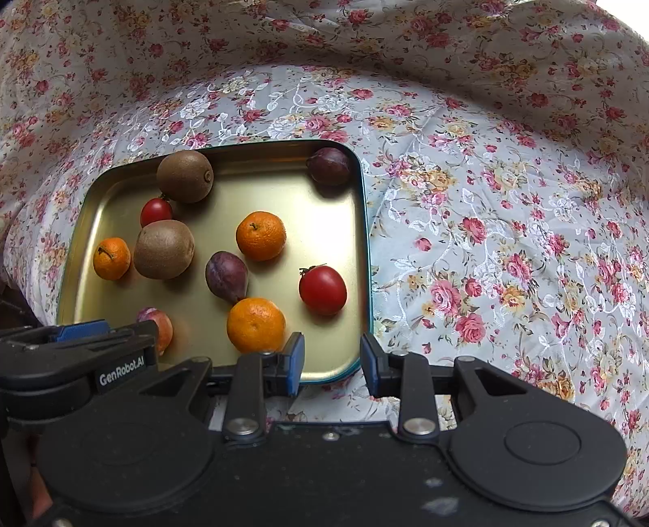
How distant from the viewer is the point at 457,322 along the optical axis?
0.234 meters

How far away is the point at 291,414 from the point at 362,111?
32.3 centimetres

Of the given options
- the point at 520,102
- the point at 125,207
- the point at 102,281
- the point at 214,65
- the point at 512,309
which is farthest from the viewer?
the point at 214,65

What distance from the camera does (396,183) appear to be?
0.283 meters

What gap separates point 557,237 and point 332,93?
12.41 inches

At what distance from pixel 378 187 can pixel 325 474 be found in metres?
0.268

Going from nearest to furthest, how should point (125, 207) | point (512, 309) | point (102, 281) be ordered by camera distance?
point (512, 309) < point (102, 281) < point (125, 207)

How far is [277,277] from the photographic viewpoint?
253 mm

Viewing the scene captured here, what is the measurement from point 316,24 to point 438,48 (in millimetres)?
163

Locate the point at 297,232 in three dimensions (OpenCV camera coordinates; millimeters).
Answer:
(-32, -30, 267)

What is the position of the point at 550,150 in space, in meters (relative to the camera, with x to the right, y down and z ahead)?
(0.289, -0.155, 0.305)

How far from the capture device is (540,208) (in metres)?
0.273

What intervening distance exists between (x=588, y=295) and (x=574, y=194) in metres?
0.127

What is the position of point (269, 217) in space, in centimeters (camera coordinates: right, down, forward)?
(-5.3, -4.0, 24.4)

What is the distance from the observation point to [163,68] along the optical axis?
1.236 ft

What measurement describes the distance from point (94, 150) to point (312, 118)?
34.4cm

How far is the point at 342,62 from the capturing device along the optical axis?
36.9cm

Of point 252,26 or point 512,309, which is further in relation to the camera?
point 252,26

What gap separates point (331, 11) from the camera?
296 mm

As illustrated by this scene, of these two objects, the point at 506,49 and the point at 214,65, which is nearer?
the point at 506,49

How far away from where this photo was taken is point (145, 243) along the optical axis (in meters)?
0.218

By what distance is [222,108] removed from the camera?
0.339 meters

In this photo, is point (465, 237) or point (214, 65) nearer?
point (465, 237)
